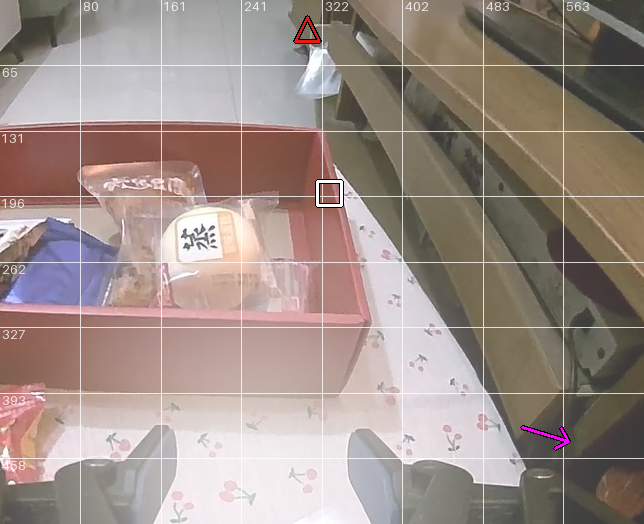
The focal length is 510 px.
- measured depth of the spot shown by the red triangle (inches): 51.0
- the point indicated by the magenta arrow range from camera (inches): 12.4
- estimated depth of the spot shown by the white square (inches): 12.9
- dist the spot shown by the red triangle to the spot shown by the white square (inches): 44.7
